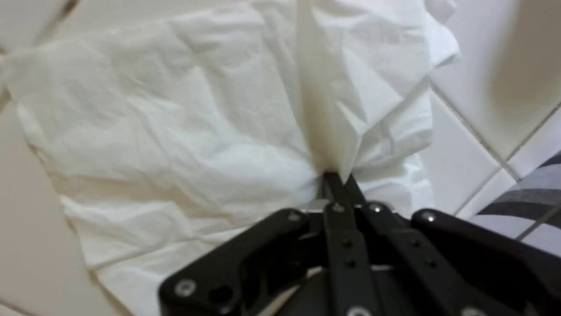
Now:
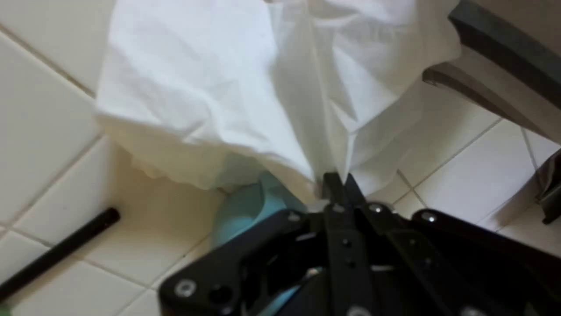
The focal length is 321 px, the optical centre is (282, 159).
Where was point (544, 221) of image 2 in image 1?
out of view
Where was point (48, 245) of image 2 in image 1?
out of view
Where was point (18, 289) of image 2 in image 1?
out of view
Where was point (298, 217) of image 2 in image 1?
on the gripper
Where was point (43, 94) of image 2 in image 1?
out of view
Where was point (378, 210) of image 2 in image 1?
on the gripper
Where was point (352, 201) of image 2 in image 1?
on the gripper
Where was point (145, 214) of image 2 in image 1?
out of view
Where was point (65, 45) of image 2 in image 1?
out of view
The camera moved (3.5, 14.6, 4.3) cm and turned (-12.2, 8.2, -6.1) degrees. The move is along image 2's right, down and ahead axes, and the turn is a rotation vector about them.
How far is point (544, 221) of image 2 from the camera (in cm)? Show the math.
In image 1: out of view, so can't triangulate
Depth ≈ 33.9 cm
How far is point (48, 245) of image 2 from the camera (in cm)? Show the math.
In image 1: out of view, so can't triangulate
Depth ≈ 22.8 cm
